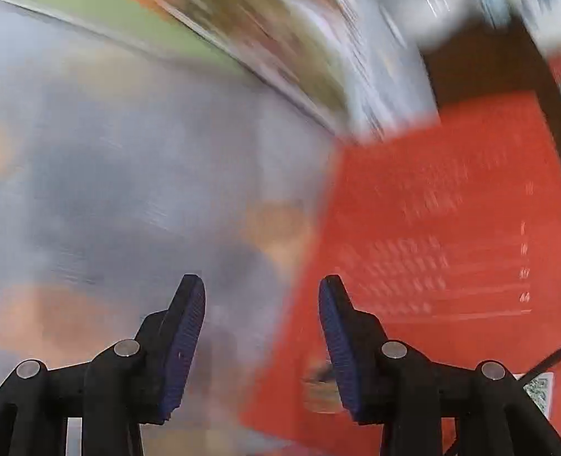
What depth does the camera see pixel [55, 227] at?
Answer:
0.120 m.
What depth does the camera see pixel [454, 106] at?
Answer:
0.522 m.
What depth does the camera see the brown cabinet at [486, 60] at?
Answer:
0.473 m.
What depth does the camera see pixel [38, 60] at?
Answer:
0.120 m.
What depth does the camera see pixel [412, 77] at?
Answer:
0.485 m.
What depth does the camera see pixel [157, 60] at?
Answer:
0.168 m.
